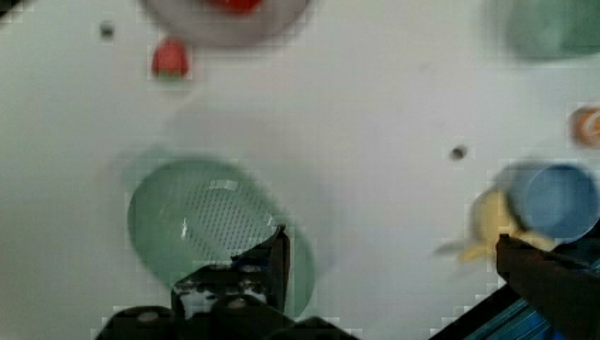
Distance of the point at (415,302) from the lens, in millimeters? roughly 534 millimeters
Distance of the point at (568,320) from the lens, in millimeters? roughly 129 millimeters
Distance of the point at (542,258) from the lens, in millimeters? roughly 147 millimeters
